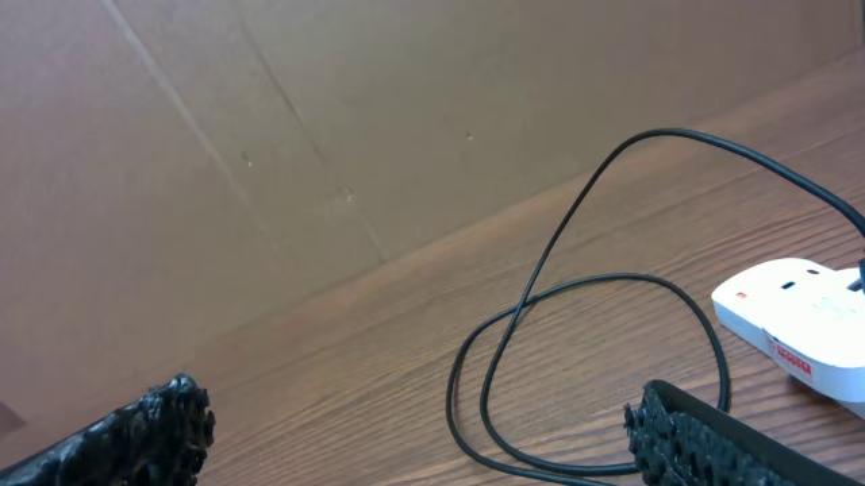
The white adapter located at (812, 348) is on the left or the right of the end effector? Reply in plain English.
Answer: Aligning the TCP with the white adapter located at (812, 348) requires a shift to the right.
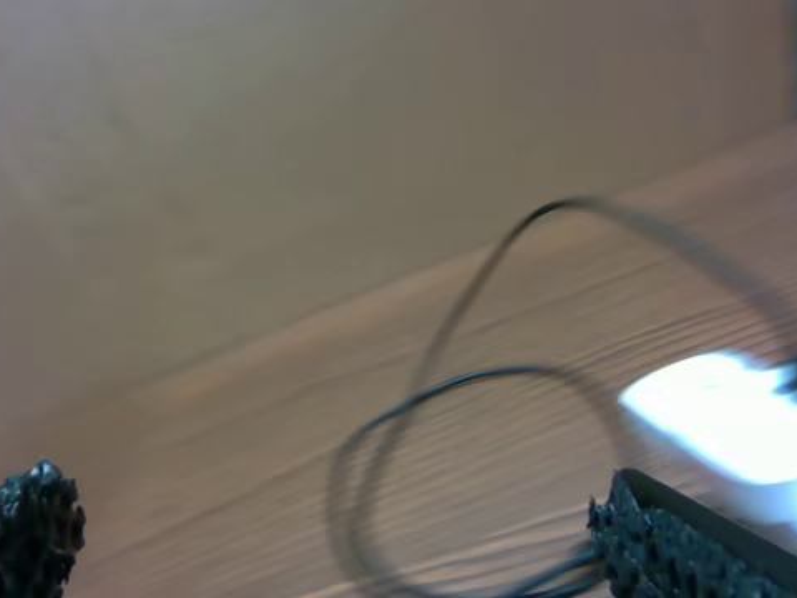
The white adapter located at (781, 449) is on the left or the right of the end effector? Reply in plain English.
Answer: Aligning the TCP with the white adapter located at (781, 449) requires a shift to the right.
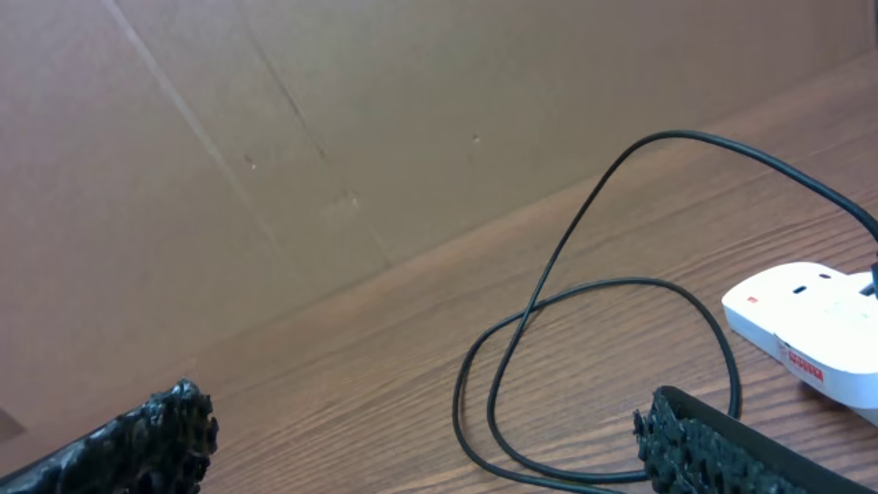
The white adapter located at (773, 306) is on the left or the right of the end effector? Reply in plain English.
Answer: Aligning the TCP with the white adapter located at (773, 306) requires a shift to the right.
